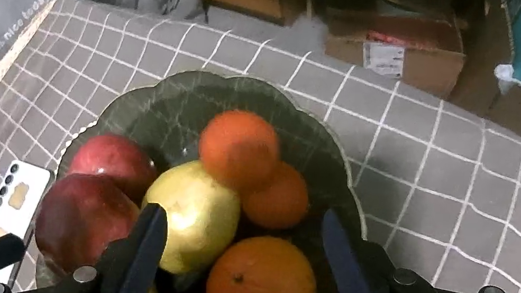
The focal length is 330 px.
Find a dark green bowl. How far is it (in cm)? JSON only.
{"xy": [313, 127], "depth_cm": 20.5}
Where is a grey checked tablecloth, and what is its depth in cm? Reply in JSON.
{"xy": [495, 212], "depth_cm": 17.0}
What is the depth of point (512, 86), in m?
0.285
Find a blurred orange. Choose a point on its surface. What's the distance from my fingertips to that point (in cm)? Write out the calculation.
Where the fingertips would meet: at (246, 220), depth ≈ 12.9 cm
Blurred orange: at (239, 151), depth ≈ 18.5 cm
Ahead = object depth - fingertip depth = 18.5 - 12.9 = 5.6 cm
Right of the fingertips ≈ -0.3 cm
Down from the fingertips ≈ -2.5 cm
Distance = sqrt(ahead^2 + right^2 + down^2) = sqrt(5.6^2 + (-0.3)^2 + (-2.5)^2) = 6.1 cm
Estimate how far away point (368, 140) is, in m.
0.226
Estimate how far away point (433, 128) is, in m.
0.211
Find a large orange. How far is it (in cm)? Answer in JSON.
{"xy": [261, 289], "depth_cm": 15.8}
